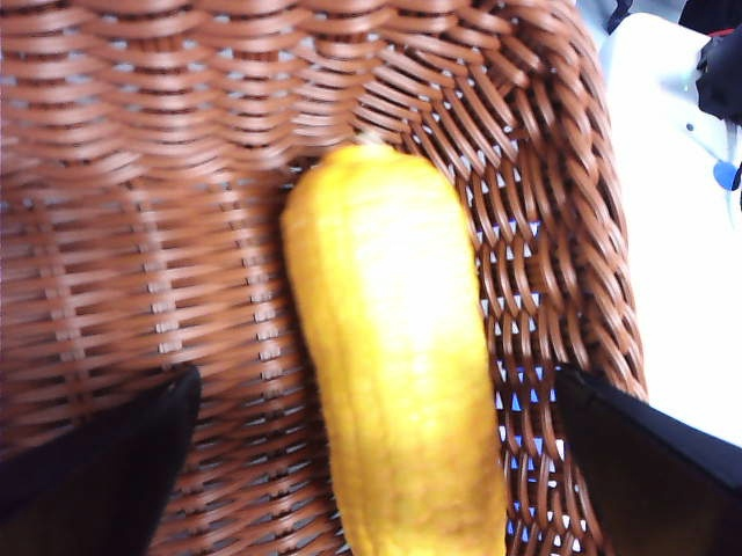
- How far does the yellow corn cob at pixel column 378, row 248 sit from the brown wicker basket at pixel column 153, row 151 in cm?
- about 6.0cm
